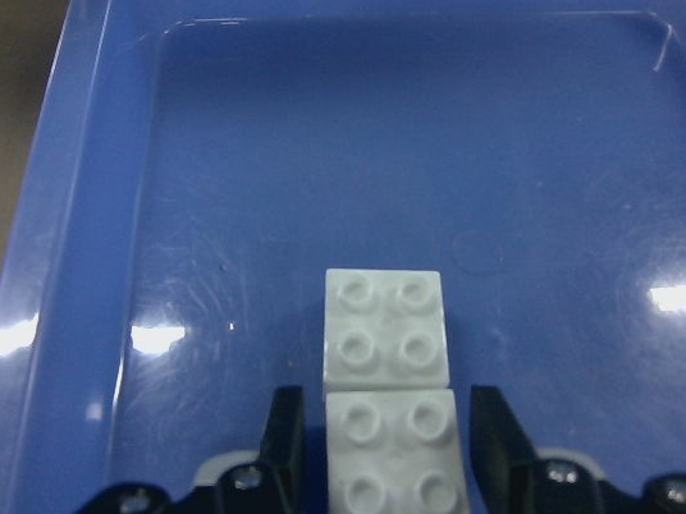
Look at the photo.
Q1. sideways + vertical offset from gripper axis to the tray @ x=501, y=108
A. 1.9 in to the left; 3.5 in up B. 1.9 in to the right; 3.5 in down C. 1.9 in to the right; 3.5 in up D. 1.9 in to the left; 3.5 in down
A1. C. 1.9 in to the right; 3.5 in up

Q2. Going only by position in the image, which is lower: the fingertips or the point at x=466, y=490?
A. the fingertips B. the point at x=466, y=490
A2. B. the point at x=466, y=490

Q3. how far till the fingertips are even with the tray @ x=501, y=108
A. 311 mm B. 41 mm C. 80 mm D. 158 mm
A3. C. 80 mm

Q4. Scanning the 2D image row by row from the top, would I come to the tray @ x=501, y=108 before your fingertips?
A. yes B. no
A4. A. yes

